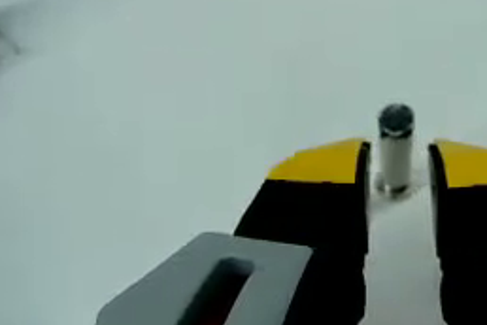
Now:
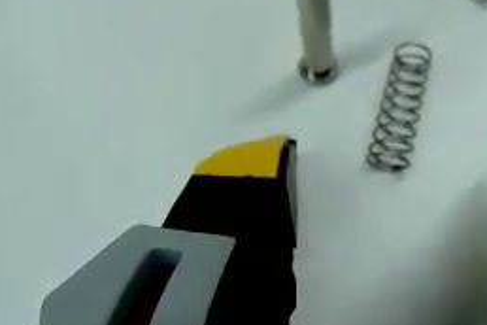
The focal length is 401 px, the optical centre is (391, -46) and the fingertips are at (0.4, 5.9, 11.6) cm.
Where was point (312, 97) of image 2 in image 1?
[390, 211]
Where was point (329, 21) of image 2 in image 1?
[409, 162]
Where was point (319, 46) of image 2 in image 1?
[399, 175]
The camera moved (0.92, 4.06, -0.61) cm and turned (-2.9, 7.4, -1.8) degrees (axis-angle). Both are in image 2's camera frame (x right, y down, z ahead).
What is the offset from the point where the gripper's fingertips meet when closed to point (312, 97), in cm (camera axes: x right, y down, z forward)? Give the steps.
Match in image 1: (390, 211)
Lens distortion: too large to triangulate
Depth ≈ 14.8 cm
Right of the camera ≈ -3.1 cm
Down from the camera ≈ 5.6 cm
From the fingertips = (right, down, depth) - fingertips = (-3.1, 5.6, 14.8) - (0.4, 5.9, 11.6) = (-3.5, -0.3, 3.2) cm
Between the fingers? no
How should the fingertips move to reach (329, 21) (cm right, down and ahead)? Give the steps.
Match in image 1: (409, 162)
Lens distortion: too large to triangulate
Depth ≈ 13.3 cm
Right of the camera = (x - centre x) * depth / focal length = (329 - 391) * 13.3 / 401 = -2.1 cm
Down from the camera = (y - centre y) * depth / focal length = (21 - (-46)) * 13.3 / 401 = 2.2 cm
From the fingertips = (right, down, depth) - fingertips = (-2.1, 2.2, 13.3) - (0.4, 5.9, 11.6) = (-2.5, -3.7, 1.7) cm
Between the fingers? no
